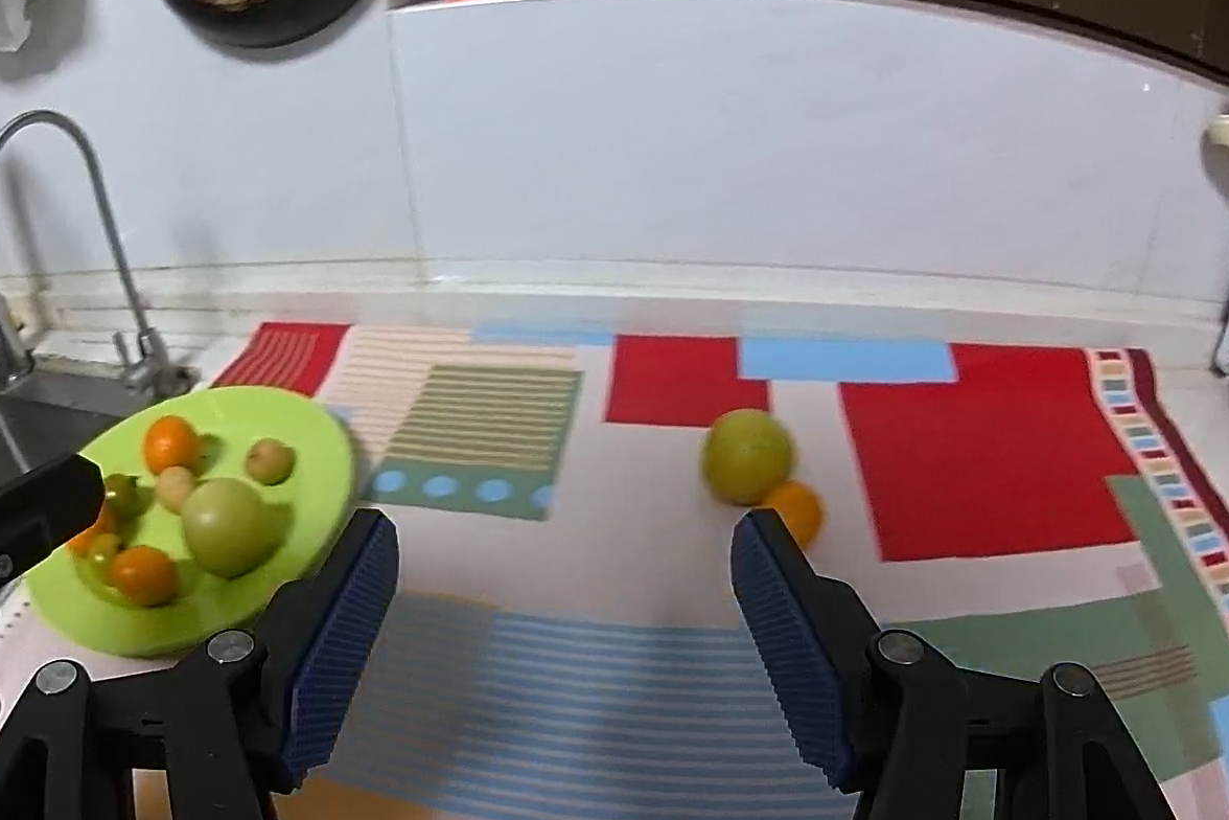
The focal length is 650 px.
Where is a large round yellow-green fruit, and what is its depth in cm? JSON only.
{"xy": [749, 448], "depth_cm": 30.5}
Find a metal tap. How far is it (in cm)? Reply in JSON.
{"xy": [151, 372], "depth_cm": 44.8}
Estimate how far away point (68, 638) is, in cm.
22.6
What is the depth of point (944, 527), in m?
0.292
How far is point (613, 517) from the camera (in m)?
0.327
